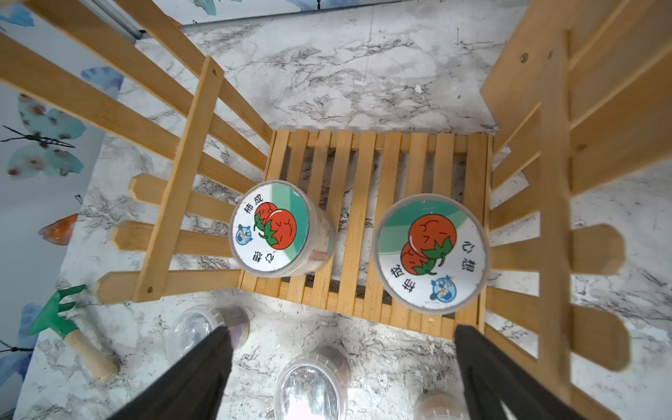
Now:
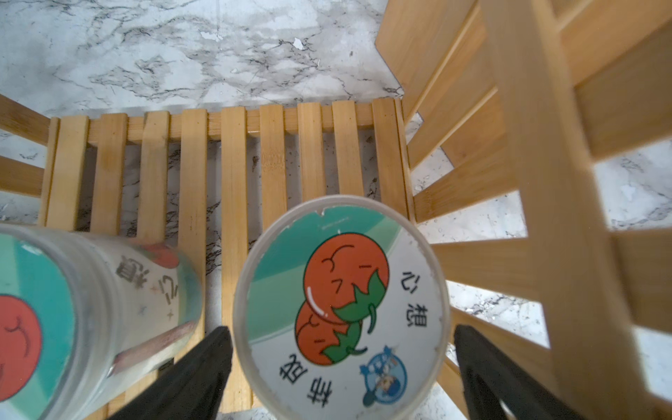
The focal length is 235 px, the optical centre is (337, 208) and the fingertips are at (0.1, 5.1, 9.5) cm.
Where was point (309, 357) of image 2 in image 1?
[405, 268]
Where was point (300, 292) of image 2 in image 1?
[406, 237]
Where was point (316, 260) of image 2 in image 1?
[417, 224]
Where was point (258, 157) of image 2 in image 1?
[378, 165]
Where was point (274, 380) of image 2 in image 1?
[387, 273]
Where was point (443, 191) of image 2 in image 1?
[508, 208]
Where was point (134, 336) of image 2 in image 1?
[316, 245]
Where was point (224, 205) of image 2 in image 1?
[354, 193]
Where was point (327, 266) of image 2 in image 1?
[422, 228]
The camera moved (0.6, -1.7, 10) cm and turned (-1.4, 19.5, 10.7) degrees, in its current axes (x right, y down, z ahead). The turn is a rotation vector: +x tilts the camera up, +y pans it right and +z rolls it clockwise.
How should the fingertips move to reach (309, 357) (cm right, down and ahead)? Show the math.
Match in image 1: (405, 268)
Lens distortion: small
With the camera's turn undone = (405, 268) rotated by (1.4, -19.5, -10.7) degrees = (332, 254)
Parallax in y = 254 - 357 = -103 px
Pixels from centre = 254 - 208 = 46 px
Depth = (focal length · move down - pixels from centre · move ahead) / parallax = (235 · (-1.7) - 46 · 10) / (-103) = (-399.5 - 460) / (-103) = -859.5 / (-103) = 8.3 cm
Right of the camera ≈ -1.0 cm
Down from the camera ≈ 5.0 cm
Offset = (right, down, depth) - fingertips = (-1.0, 5.0, 8.3) - (0.1, 5.1, 9.5) = (-1.1, -0.1, -1.2) cm
Between the fingers? yes
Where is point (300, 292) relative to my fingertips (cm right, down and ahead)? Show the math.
Match in image 1: (406, 237)
Lens distortion: small
With the camera's turn undone = (406, 237) rotated by (1.4, -19.5, -10.7) degrees = (328, 225)
Parallax in y = 225 - 292 = -67 px
Pixels from centre = 225 - 208 = 17 px
Depth = (focal length · move down - pixels from centre · move ahead) / parallax = (235 · (-1.7) - 17 · 10) / (-67) = (-399.5 - 170) / (-67) = -569.5 / (-67) = 8.5 cm
Right of the camera ≈ -1.3 cm
Down from the camera ≈ 2.8 cm
Offset = (right, down, depth) - fingertips = (-1.3, 2.8, 8.5) - (0.1, 5.1, 9.5) = (-1.4, -2.3, -1.0) cm
Between the fingers? no
